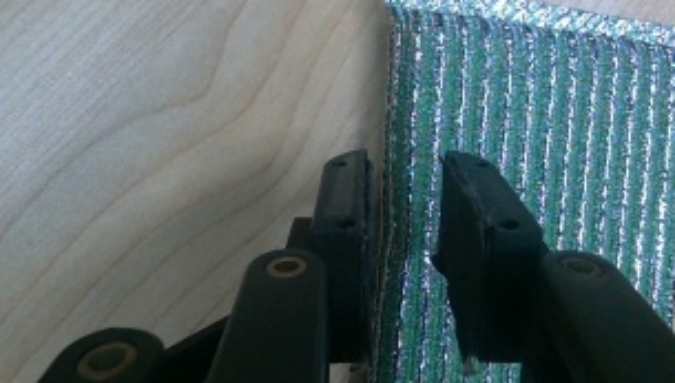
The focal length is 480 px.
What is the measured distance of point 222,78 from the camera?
125 mm

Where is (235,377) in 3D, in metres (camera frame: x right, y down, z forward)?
(-0.011, 0.021, 0.054)

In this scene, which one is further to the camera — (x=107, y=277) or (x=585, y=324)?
(x=107, y=277)

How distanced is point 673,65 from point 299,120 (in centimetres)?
10.3

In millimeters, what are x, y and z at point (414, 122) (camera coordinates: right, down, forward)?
(18, -16, 112)

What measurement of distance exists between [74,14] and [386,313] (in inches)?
4.14

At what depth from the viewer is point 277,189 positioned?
0.129m

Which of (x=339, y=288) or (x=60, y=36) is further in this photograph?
(x=60, y=36)

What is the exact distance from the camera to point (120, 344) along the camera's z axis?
0.063m

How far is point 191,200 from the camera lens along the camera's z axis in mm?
126

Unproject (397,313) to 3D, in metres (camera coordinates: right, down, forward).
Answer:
(0.014, 0.028, 0.111)

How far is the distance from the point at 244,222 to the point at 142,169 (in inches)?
1.14

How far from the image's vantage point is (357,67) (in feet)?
0.427

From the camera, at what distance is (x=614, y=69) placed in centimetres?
12.0

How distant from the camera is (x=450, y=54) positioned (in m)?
0.112

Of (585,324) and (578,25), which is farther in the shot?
(578,25)

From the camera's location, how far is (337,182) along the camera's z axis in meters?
0.093

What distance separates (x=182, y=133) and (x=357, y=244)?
6.8cm

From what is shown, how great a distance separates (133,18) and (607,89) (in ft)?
0.403

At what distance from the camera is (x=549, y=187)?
0.395ft

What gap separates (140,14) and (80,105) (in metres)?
0.027
